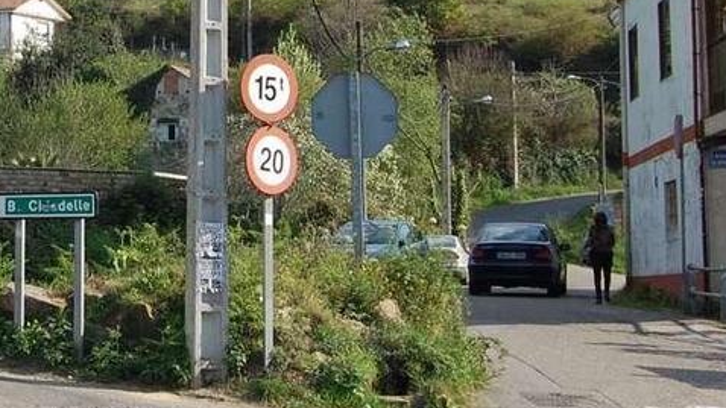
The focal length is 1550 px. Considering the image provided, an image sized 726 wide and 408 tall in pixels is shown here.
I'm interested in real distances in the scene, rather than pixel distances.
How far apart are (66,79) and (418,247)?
2016 inches

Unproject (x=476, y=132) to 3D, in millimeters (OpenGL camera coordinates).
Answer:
(5276, 3327, -71967)

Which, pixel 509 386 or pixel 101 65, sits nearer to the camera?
pixel 509 386

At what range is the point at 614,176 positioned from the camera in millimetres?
73498

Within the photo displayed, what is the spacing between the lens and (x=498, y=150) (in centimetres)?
7248

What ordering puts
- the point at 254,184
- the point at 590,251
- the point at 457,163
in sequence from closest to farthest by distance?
the point at 254,184 → the point at 590,251 → the point at 457,163

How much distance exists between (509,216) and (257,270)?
1978 inches

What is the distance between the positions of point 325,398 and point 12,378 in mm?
2746

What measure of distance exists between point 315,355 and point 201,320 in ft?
3.36

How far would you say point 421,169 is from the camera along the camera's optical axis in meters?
54.3

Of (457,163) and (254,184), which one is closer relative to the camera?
(254,184)

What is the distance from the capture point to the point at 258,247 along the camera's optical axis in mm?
14675

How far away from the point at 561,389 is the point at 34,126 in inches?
1639

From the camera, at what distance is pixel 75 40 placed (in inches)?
2943

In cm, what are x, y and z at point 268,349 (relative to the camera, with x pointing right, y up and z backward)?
(-81, -124, -1323)

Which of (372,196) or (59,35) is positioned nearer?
(372,196)

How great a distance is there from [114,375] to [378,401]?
234cm

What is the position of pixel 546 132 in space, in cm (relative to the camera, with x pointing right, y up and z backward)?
(876, 341, -7378)

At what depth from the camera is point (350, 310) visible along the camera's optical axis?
46.8ft

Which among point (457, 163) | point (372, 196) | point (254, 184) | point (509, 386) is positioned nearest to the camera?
point (254, 184)

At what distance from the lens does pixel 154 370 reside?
1341 cm

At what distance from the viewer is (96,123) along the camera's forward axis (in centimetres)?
5523

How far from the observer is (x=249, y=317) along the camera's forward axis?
1350cm
